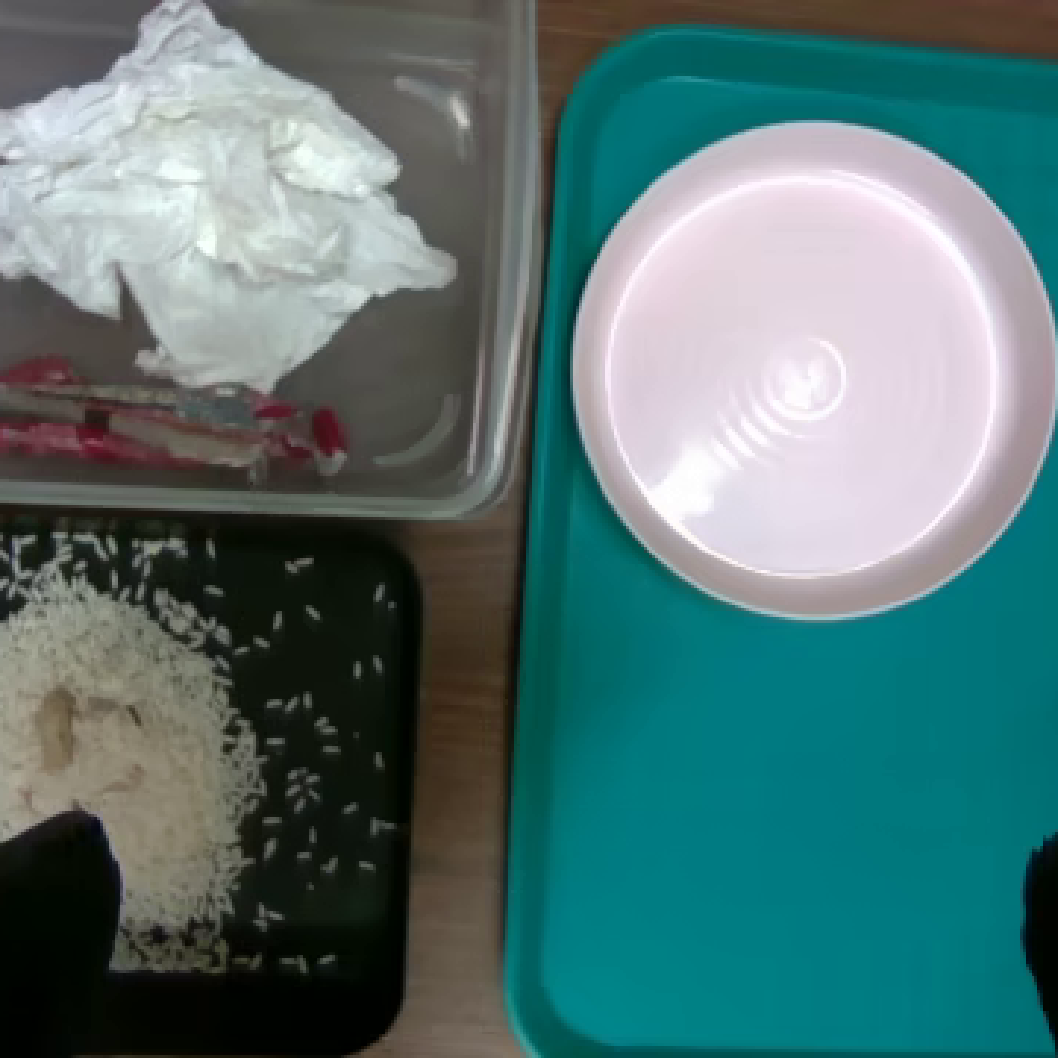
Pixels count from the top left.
To be placed on the white plate @ [818, 327], does the large teal tray @ [797, 783] have to go down or up in the frame?
1: up 2: down
1
Does the white plate @ [818, 327] need to be pushed right or left to be horizontally centred in the photo?
1: right 2: left
2
is a 9 centimetres opening between the fingers too small for the white plate @ [818, 327]?
1: Yes 2: No
1
